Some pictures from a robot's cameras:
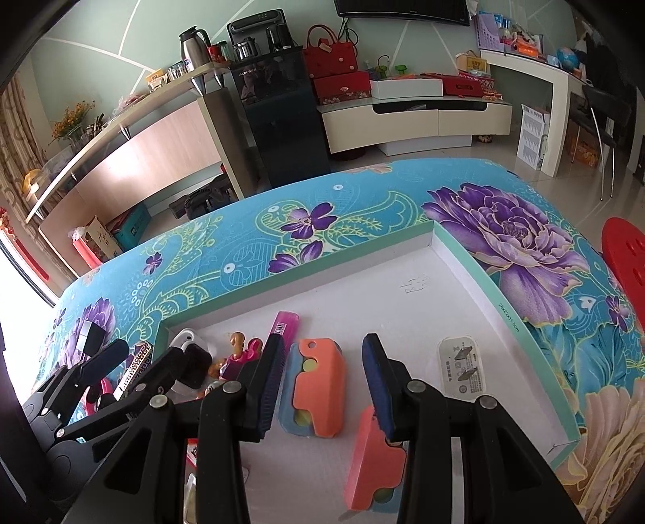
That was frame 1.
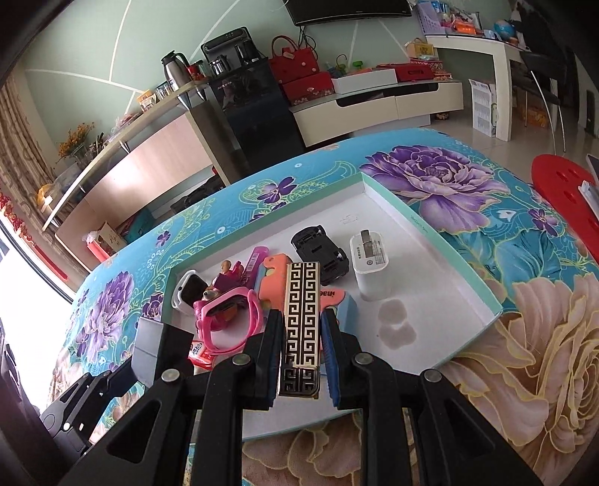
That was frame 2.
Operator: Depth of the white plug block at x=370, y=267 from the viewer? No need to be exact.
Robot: 160 millimetres
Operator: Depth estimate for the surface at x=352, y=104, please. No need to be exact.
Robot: 1093 millimetres
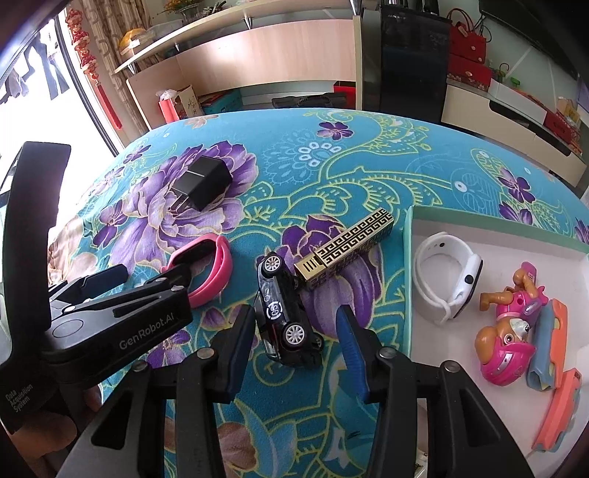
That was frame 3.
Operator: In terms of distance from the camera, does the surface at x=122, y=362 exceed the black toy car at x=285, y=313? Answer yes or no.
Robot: no
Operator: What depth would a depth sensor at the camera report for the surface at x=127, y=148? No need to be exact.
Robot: 365 millimetres
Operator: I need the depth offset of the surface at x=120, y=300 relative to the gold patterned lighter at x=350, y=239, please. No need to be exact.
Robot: -52 millimetres
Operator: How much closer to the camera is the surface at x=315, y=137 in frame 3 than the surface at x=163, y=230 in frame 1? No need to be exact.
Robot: 1039 millimetres
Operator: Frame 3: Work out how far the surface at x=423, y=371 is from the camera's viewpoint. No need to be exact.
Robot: 64 millimetres
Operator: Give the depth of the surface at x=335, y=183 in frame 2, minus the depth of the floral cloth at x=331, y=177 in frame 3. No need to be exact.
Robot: 73 millimetres
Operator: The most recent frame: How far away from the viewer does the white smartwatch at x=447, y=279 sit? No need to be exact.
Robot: 132 millimetres
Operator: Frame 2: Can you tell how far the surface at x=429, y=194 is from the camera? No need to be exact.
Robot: 241 millimetres
